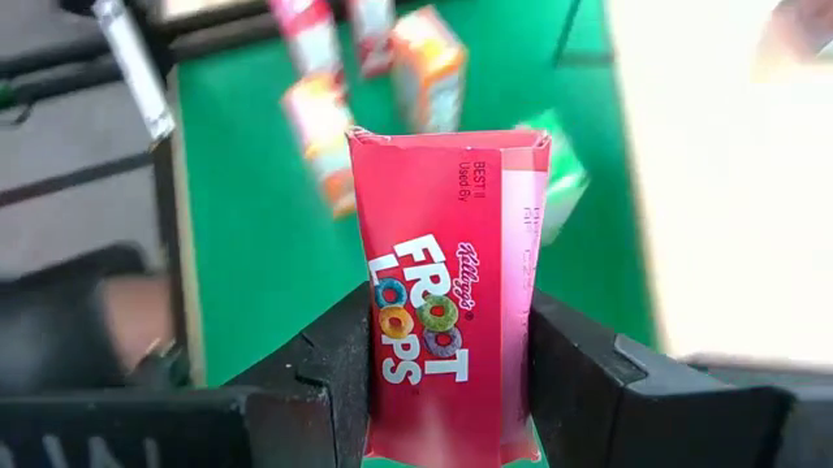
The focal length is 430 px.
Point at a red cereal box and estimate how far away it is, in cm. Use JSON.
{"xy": [305, 20], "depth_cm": 41.1}
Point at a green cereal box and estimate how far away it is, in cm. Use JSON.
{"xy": [568, 174], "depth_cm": 31.3}
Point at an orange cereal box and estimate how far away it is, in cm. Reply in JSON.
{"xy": [316, 109], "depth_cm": 35.7}
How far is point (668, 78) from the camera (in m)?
0.33
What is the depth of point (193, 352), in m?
0.40
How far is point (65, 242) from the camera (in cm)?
46.1
